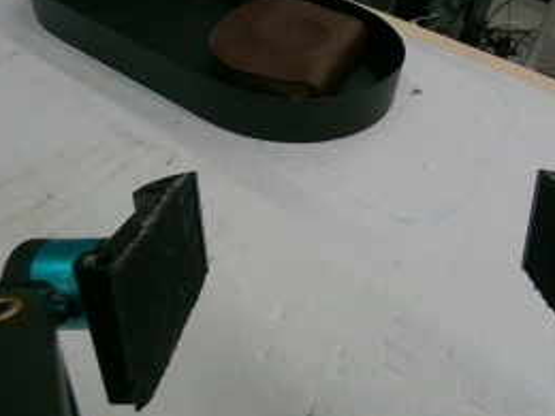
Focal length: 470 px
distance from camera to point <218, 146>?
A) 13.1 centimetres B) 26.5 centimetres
B
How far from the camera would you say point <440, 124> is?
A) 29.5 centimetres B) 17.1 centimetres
A
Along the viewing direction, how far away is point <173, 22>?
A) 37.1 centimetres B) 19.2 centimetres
A
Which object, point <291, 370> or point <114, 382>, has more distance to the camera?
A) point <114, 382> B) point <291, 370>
B
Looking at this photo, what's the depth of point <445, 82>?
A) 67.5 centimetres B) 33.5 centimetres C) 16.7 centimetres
B
